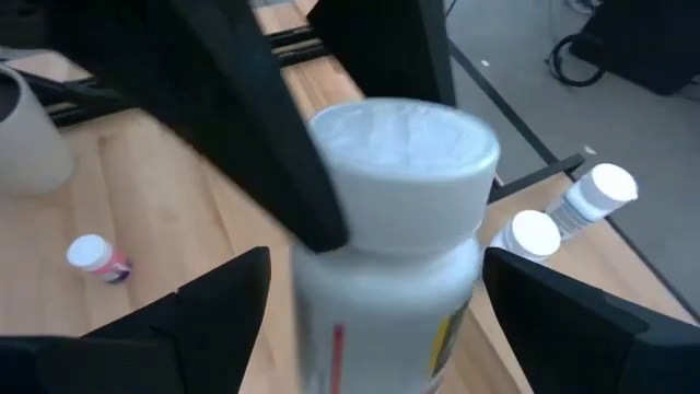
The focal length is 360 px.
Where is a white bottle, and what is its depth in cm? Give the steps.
Location: (604, 190)
Endpoints: (580, 180), (602, 216)
Apparent size = sqrt((602 - 580)**2 + (216 - 180)**2) = 42 px
True size ~ 3.8 cm
Depth = focal length * true size / apparent size = 360 * 3.8 / 42 = 32.6 cm
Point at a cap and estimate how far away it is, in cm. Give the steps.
Location: (89, 253)
Endpoints: (73, 242), (105, 263)
Apparent size = sqrt((105 - 73)**2 + (263 - 242)**2) = 38 px
True size ~ 4.1 cm
Depth = focal length * true size / apparent size = 360 * 4.1 / 38 = 38.8 cm
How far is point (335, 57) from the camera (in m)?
0.123
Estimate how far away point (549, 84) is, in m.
1.977
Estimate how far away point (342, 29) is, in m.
0.117
